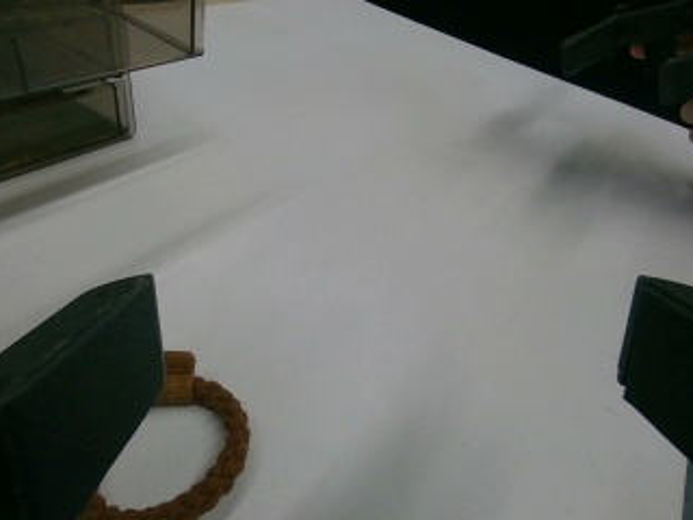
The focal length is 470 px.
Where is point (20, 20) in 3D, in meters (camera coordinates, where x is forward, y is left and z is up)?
(0.146, 0.101, 0.074)

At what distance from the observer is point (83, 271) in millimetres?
201

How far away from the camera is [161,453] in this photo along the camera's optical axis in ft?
0.504

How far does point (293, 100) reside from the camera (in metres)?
0.360

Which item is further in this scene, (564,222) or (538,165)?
(538,165)

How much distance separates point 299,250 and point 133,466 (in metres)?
0.123

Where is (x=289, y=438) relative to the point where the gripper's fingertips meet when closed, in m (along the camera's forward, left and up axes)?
(0.053, 0.030, -0.056)

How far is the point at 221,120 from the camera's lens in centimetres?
31.6

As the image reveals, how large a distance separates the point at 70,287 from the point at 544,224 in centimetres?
26.8

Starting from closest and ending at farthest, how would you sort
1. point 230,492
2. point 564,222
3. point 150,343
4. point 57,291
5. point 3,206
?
point 150,343, point 230,492, point 57,291, point 3,206, point 564,222

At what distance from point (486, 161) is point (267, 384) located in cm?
24.9

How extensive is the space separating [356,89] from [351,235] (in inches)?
7.55

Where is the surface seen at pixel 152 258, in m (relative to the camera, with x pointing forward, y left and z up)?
(0.214, 0.088, 0.000)

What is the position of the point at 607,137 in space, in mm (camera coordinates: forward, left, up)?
(433, -243, 114)

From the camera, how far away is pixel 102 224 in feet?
0.734

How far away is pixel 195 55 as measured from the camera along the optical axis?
0.210 meters

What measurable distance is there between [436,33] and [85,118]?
0.446 m

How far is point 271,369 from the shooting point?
0.607ft

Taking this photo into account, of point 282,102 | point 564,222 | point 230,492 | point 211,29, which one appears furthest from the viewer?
point 211,29

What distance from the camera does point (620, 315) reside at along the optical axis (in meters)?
0.250

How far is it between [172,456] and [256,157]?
0.188 metres

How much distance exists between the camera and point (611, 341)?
0.234 m

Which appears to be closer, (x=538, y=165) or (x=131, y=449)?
(x=131, y=449)

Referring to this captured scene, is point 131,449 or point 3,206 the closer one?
point 131,449

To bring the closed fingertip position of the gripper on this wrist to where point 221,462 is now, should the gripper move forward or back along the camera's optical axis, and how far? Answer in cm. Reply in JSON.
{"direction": "forward", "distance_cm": 3.4}

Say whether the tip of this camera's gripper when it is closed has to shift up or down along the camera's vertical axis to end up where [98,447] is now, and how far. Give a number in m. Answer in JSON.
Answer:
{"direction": "down", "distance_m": 0.020}

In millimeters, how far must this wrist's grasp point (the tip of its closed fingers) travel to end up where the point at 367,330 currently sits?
98
